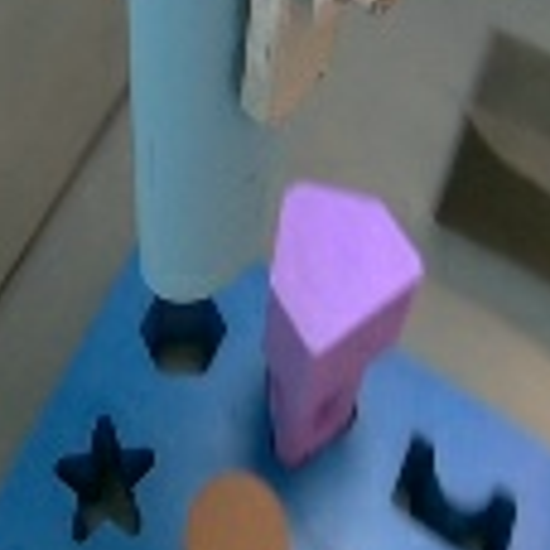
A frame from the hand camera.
The depth of the spot at pixel <426, 142> is 51.7 cm.
The spot at pixel <373, 89> appears at a camera distance of 53.2 cm.
Seen from the camera, the spot at pixel <451, 340> lies at a depth of 45.9 cm.
From the viewpoint of this photo, the spot at pixel <325, 301> is 28.2 cm away.
